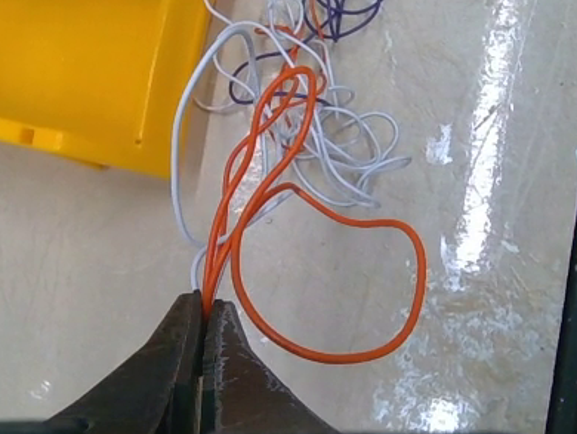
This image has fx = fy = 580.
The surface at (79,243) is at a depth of 32 cm.
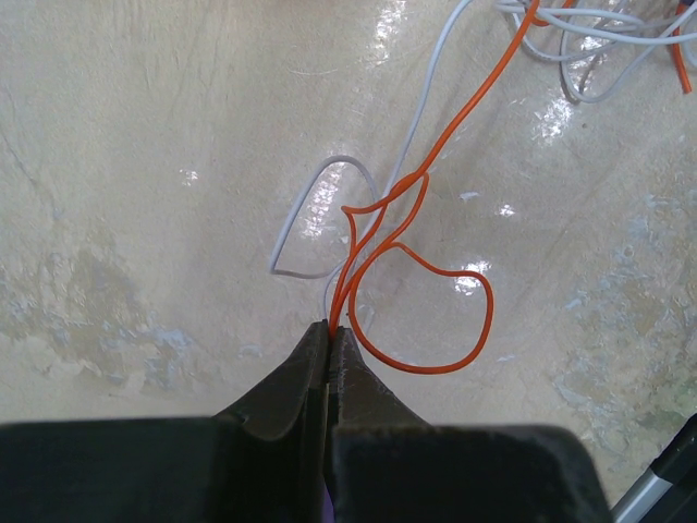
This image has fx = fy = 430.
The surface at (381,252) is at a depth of 20 cm.
